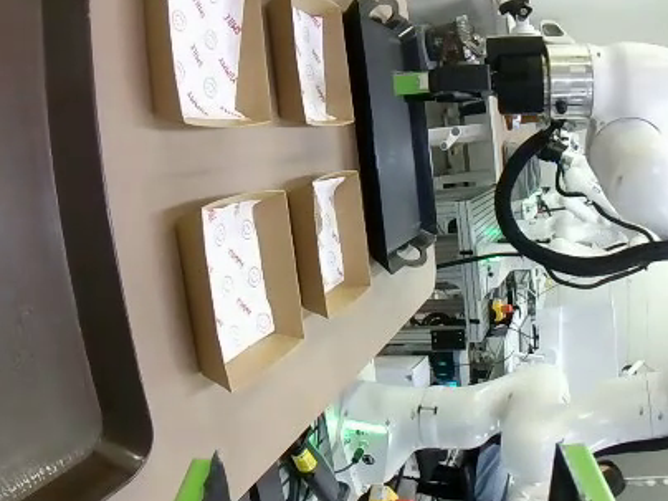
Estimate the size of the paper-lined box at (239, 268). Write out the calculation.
True size ≈ 15.3 cm
Endpoints: (229, 199), (256, 376)
Size in the image = sqrt((256 - 229)^2 + (376 - 199)^2) = 179 px
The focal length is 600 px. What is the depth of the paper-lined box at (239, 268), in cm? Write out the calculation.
Depth = focal length * true size / size in the image = 600 * 15.3 / 179 = 51.3 cm
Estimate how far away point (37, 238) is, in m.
0.303
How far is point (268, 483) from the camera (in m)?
0.788
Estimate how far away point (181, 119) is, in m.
0.415
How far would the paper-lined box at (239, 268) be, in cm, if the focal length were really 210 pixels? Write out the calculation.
Depth = focal length * true size / size in the image = 210 * 15.3 / 179 = 17.9 cm
